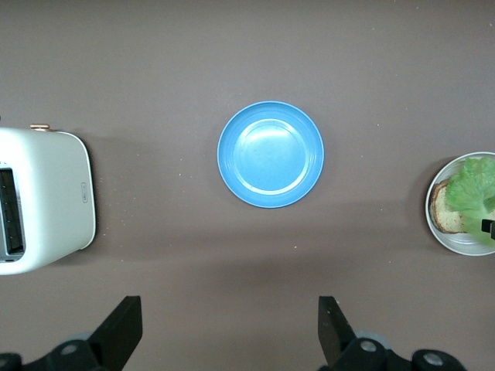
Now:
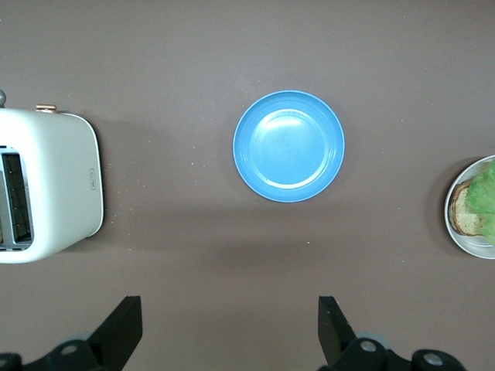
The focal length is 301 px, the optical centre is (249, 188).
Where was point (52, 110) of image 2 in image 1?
[46, 128]
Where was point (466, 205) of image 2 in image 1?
[446, 203]
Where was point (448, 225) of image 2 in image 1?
[430, 224]
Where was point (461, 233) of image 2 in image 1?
[443, 231]
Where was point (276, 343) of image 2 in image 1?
[269, 350]
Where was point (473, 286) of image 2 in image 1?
[461, 284]
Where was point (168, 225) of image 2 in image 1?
[158, 235]
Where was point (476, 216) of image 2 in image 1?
[456, 213]
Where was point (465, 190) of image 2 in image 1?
[444, 189]
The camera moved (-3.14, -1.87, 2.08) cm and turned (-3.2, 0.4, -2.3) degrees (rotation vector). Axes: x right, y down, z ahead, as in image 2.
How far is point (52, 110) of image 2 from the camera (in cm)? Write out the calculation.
Same point in image 1: (46, 128)
Lens distortion: small
Without the rotation = (46, 128) rotated by (3.2, -0.4, 2.3) degrees = (43, 102)
Disparity in x = 43 - 52 = -9 px, too small to triangulate
Estimated depth ≈ 52.1 cm
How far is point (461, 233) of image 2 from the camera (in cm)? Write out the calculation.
Same point in image 1: (443, 231)
Lens distortion: small
Without the rotation = (443, 231) rotated by (3.2, -0.4, 2.3) degrees = (437, 221)
Disparity in x = 437 - 461 = -24 px
Pixels from centre = 437 - 249 = 188 px
Depth = (focal length × move right - pixels from centre × move ahead) / disparity = (301 × (-3.14) - 188 × 2.08) / (-24) = (-945.14 - 391.04) / (-24) = -1336.18 / (-24) = 55.7 cm
